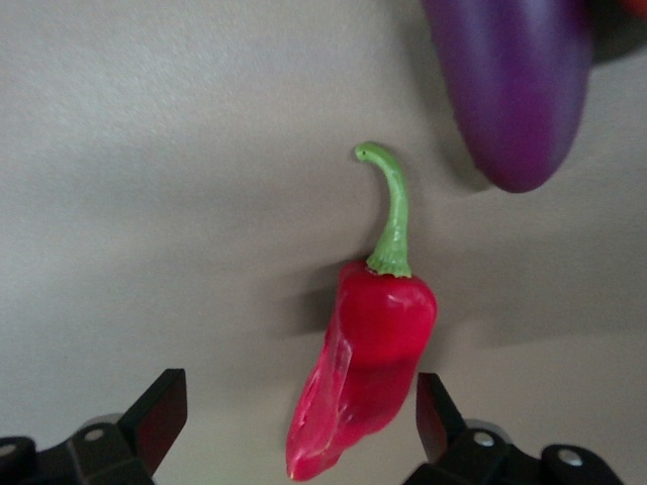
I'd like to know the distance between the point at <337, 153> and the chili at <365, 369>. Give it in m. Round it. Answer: 0.08 m
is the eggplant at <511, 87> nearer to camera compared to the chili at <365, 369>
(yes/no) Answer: Yes
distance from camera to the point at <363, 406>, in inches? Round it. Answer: 6 in
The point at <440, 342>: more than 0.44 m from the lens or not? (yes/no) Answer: No
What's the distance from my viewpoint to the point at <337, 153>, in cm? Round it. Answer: 15 cm
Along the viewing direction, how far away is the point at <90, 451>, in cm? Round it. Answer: 10 cm
